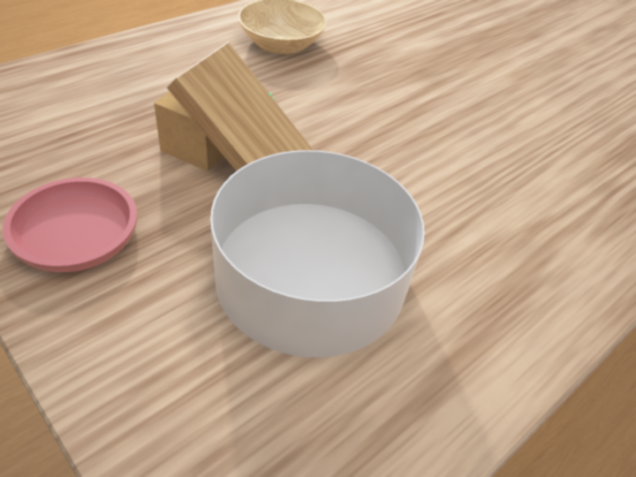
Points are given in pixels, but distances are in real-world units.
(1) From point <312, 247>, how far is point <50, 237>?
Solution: roughly 0.19 meters
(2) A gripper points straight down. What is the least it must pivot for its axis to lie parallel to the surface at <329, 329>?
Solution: roughly 1°
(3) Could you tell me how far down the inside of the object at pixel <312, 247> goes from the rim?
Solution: roughly 0.05 meters
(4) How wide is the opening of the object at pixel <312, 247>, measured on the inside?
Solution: roughly 0.14 meters
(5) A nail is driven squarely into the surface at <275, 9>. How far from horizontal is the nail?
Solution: roughly 32°
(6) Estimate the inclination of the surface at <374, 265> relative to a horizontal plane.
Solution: roughly 0°
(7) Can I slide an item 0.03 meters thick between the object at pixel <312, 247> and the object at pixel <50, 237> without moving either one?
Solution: yes
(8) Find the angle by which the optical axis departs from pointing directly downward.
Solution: roughly 44°
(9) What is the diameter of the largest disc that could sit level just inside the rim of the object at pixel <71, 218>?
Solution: roughly 0.08 meters
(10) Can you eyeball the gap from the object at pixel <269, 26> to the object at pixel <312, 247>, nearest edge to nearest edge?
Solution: roughly 0.23 meters
